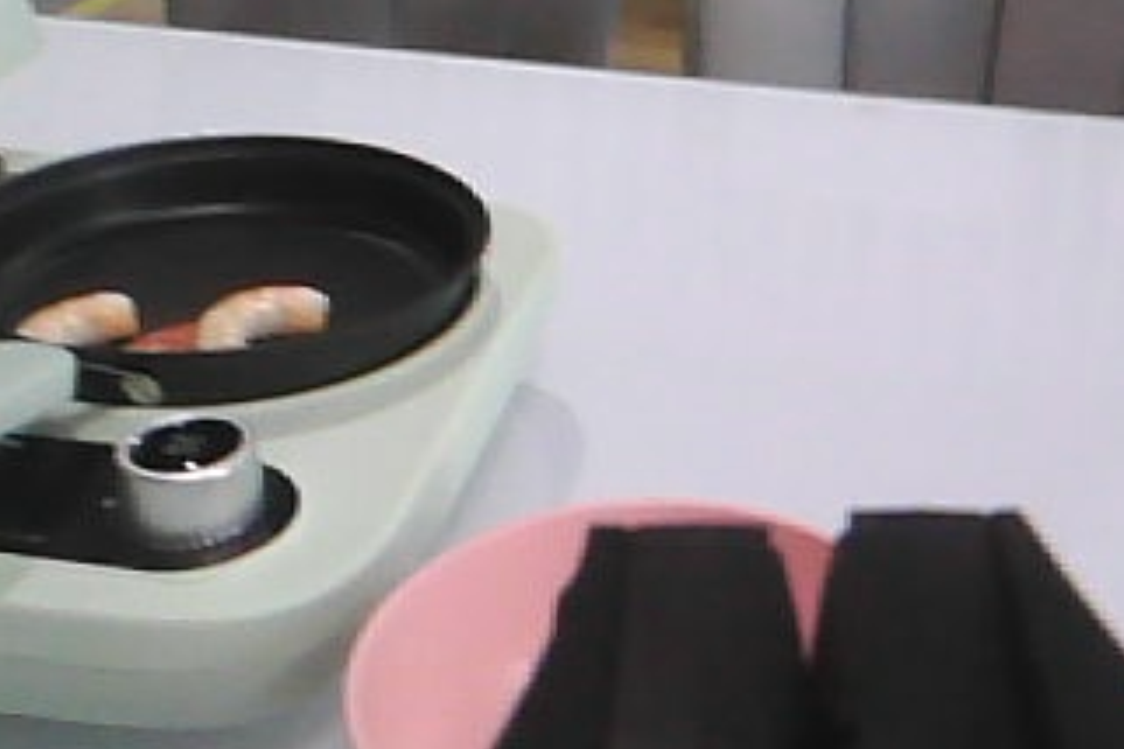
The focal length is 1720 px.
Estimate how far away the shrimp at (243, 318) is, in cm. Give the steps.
Actual size ≈ 3.7 cm
Opposite edges: (197, 329), (326, 299)
Size in the image = sqrt((326 - 197)^2 + (329 - 299)^2) = 132 px
Distance from the camera = focal length * actual size / size in the image = 1720 * 3.7 / 132 = 48.2 cm
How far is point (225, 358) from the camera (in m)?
0.459
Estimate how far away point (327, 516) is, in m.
0.423
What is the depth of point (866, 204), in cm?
79.2
